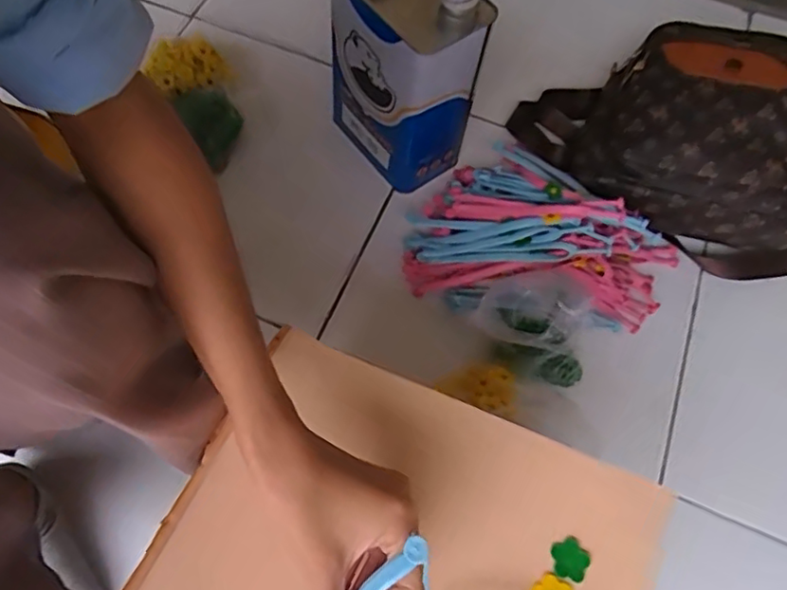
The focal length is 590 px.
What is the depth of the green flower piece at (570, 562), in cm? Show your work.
Opposite edges: (572, 535), (572, 582)
True size ~ 2.8 cm
Size in the image = 582 - 535 = 47 px
Depth = focal length * true size / size in the image = 590 * 2.8 / 47 = 35.1 cm
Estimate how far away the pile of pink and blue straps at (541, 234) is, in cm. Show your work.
Opposite edges: (412, 217), (678, 261)
True size ~ 31.4 cm
Size in the image = sqrt((678 - 412)**2 + (261 - 217)**2) = 270 px
Depth = focal length * true size / size in the image = 590 * 31.4 / 270 = 68.6 cm
